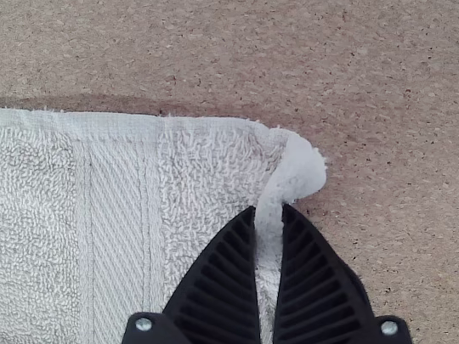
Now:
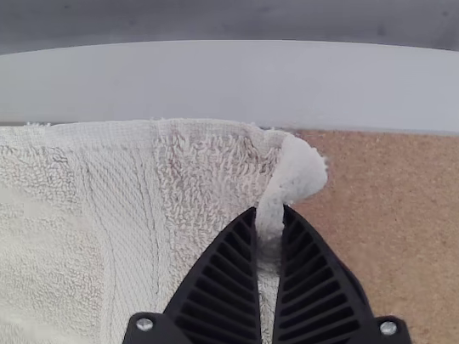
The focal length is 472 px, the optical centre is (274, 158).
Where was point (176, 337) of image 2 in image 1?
on the gripper
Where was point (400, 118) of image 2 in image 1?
out of view
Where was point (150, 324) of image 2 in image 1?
on the gripper
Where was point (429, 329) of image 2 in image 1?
out of view
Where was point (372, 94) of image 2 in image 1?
out of view
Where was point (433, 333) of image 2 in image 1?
out of view
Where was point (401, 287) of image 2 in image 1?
out of view
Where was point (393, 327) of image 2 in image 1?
on the gripper
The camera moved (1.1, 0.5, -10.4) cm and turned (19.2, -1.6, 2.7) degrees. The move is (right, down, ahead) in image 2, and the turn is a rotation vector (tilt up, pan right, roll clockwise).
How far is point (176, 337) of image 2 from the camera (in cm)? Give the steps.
Match in image 1: it moves with the camera, so can't triangulate
Depth by eye ~ 8.8 cm
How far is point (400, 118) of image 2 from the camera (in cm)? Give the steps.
Match in image 1: out of view, so can't triangulate
Depth by eye ~ 24.2 cm
